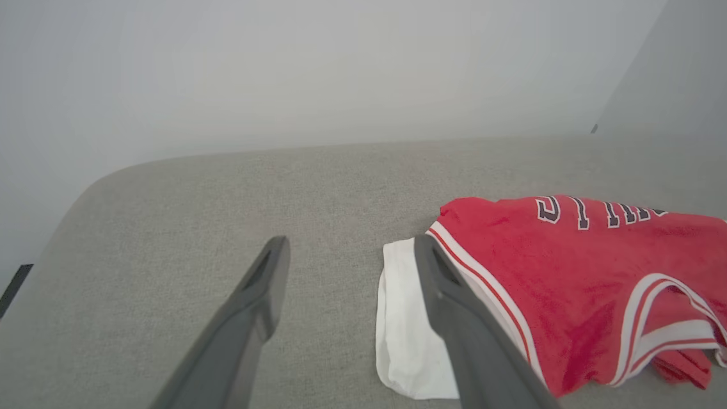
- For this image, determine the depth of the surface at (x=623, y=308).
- Roughly 235 mm.
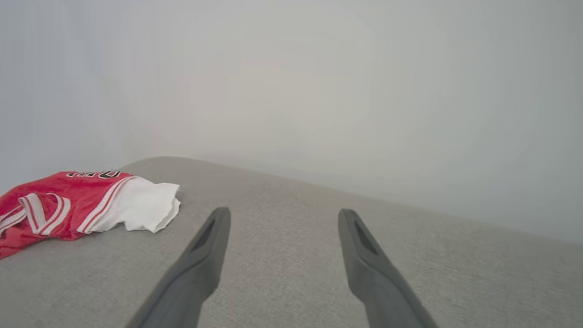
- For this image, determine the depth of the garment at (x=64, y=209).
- Roughly 371 mm.
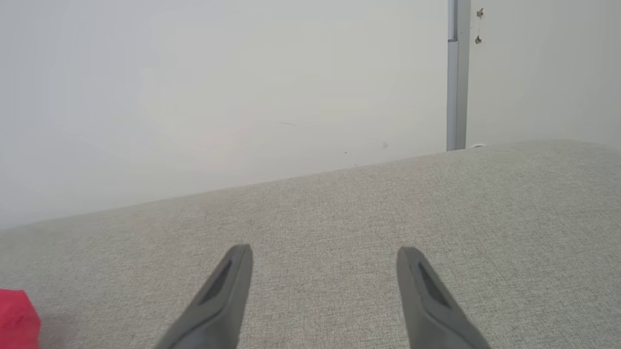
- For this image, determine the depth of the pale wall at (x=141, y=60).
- Roughly 511 mm.
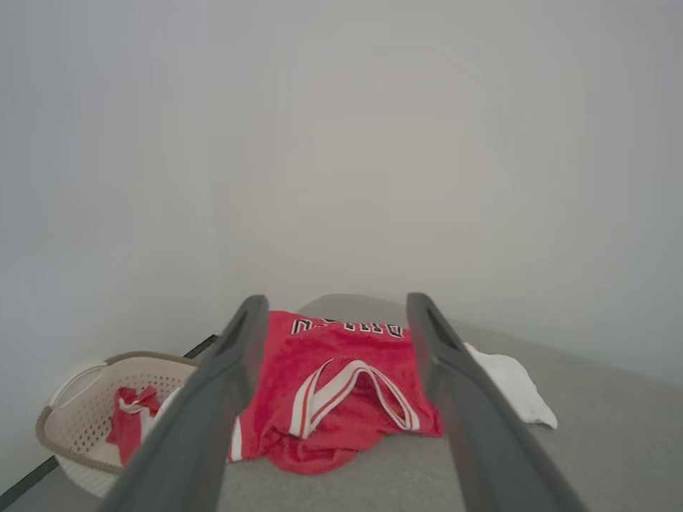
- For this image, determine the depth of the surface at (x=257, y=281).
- Roughly 784 mm.
